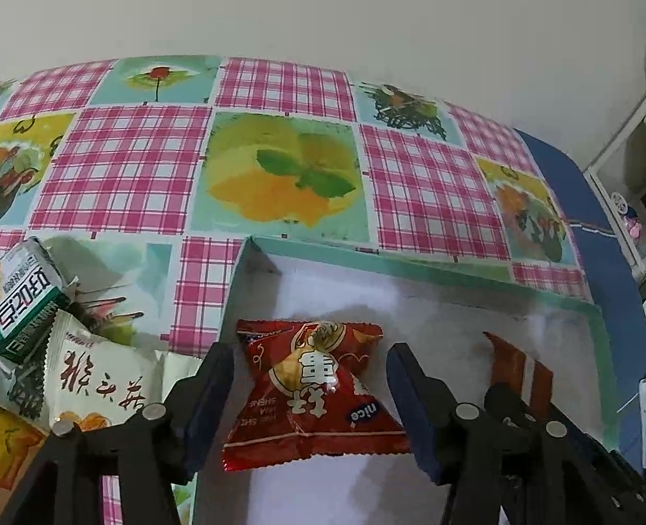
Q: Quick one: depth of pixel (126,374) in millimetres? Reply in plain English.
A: Pixel (126,374) sits about 121 mm away.
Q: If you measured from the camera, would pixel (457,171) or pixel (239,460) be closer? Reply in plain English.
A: Pixel (239,460) is in front.
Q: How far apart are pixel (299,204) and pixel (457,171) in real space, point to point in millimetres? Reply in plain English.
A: approx 157 mm
